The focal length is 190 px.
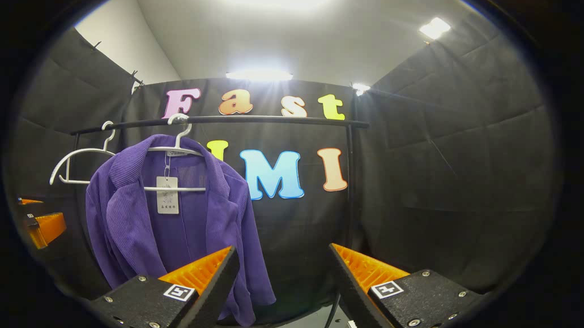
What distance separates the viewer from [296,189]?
39.60 inches

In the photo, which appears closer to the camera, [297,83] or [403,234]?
[403,234]

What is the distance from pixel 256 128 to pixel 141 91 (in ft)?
3.644

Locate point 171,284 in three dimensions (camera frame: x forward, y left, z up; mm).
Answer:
(63, 67, -78)

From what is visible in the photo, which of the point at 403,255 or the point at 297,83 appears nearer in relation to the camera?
the point at 403,255

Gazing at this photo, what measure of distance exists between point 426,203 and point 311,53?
8.199ft

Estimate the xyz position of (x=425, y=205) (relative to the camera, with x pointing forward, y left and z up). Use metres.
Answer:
(0.636, -0.606, -0.208)

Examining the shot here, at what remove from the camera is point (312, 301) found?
3.050 feet

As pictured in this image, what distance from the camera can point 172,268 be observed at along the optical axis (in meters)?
0.305

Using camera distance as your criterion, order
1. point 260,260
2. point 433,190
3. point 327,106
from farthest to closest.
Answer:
point 327,106 → point 433,190 → point 260,260

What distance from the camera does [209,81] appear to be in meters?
1.168

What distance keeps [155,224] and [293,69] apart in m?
2.907

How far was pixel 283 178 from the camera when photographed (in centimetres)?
100.9

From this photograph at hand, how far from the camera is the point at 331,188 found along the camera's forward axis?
1049mm

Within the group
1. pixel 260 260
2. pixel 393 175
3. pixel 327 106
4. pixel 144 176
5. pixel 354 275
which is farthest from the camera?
pixel 327 106

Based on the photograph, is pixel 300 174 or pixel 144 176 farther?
pixel 300 174

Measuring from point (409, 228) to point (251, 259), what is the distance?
0.725 metres

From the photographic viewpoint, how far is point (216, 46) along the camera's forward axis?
1773 mm

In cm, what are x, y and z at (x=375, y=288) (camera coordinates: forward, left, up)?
(6.7, -4.6, -7.4)

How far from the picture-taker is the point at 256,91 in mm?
1210

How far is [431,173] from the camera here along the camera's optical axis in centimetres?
63.9

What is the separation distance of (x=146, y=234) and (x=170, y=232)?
0.099m

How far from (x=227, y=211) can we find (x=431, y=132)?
889 mm
